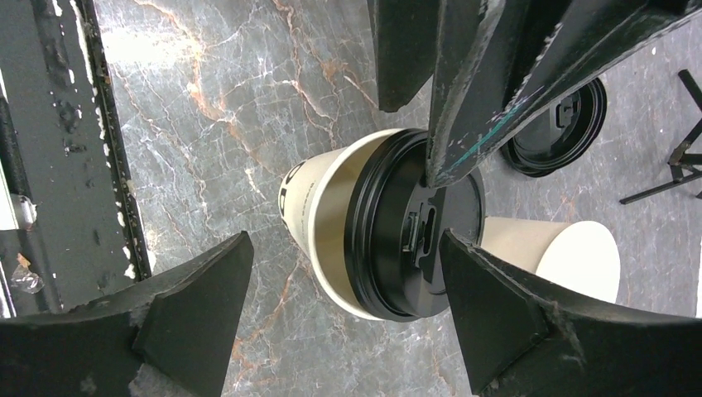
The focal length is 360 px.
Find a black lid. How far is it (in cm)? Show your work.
Location: (559, 136)
Endpoints: (513, 167), (606, 104)
Size in pixels = sqrt((606 - 513)**2 + (167 - 104)**2) = 112 px
Physical size ~ 9.6 cm
Distance from the camera = focal length * physical size / size in pixels = 360 * 9.6 / 112 = 30.9 cm
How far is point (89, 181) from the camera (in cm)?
20.4
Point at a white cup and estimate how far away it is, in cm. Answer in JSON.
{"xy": [564, 251], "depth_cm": 21.8}
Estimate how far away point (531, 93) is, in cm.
11.1
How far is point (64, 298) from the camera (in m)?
0.21
